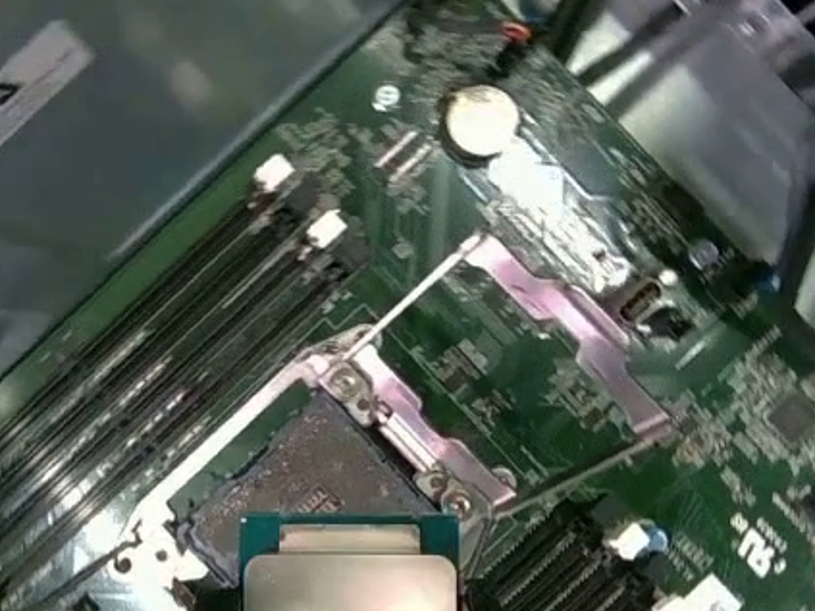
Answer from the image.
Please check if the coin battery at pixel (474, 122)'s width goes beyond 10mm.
Yes
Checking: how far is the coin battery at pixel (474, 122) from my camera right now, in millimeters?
213mm
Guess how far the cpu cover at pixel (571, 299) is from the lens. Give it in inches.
8.5in
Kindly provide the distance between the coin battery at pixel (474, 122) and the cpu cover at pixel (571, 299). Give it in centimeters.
5.7cm
